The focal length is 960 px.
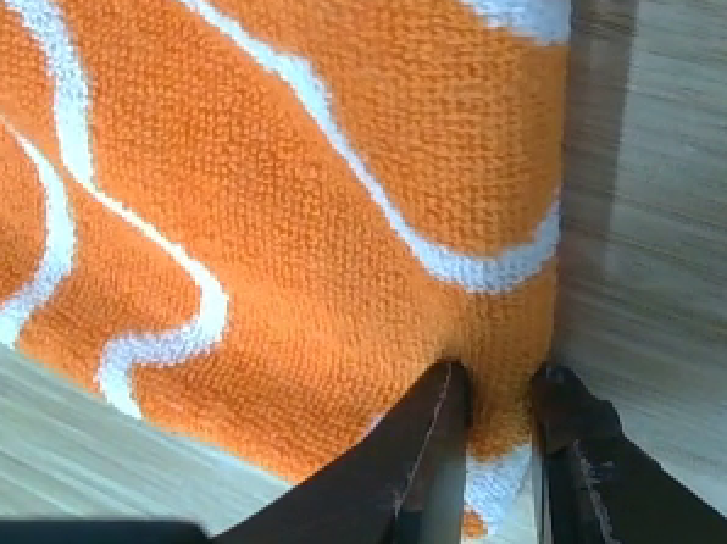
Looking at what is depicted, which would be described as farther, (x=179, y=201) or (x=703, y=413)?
(x=179, y=201)

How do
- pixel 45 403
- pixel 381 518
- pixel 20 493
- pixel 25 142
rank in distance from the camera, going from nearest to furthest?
pixel 381 518 → pixel 25 142 → pixel 45 403 → pixel 20 493

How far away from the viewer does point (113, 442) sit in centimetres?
23.1

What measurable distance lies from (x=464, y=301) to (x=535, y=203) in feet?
0.06

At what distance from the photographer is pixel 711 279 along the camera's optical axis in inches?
4.92

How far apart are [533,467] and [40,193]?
100 millimetres

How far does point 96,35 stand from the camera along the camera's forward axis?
0.15 metres

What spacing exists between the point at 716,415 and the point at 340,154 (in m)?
0.07

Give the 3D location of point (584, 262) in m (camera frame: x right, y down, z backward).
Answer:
(0.032, -0.001, -0.136)

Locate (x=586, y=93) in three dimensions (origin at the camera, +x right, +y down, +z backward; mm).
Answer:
(30, -24, -124)

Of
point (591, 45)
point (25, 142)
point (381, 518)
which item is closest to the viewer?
point (381, 518)

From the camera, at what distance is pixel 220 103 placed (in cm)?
14.5

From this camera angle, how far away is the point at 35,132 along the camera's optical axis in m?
0.17

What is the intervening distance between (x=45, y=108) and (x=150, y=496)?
0.345ft

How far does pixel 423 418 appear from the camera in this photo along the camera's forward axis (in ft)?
0.38

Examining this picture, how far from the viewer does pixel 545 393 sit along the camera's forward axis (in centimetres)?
12.9

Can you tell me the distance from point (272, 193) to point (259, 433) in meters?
0.05

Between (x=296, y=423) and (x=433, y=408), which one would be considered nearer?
(x=433, y=408)

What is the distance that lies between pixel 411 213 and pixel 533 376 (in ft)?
0.10

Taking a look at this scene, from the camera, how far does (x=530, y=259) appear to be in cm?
13.0

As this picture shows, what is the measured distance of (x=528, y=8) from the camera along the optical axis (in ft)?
0.37

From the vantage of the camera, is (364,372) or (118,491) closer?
(364,372)

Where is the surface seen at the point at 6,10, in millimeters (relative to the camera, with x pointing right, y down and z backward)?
(-55, -41, -160)
